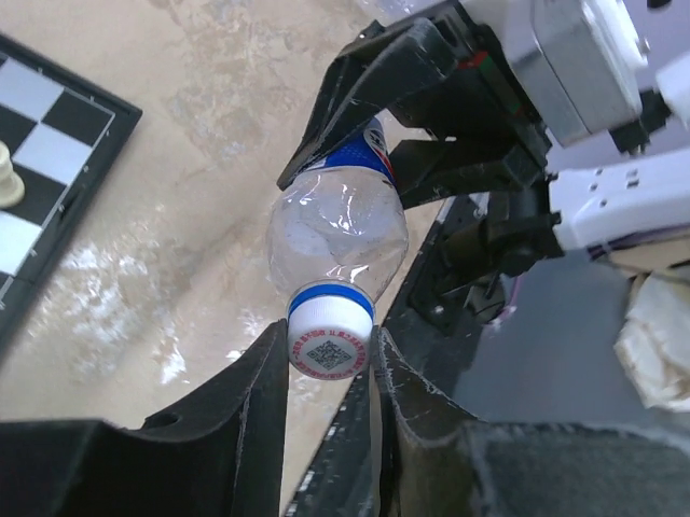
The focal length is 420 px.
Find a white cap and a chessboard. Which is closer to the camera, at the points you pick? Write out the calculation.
White cap: at (329, 315), depth ≈ 13.1 cm
Chessboard: at (66, 128), depth ≈ 30.1 cm
Depths: 13.1 < 30.1
Closer: white cap
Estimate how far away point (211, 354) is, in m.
0.33
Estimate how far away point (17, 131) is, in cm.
28.3
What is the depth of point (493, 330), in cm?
52.9
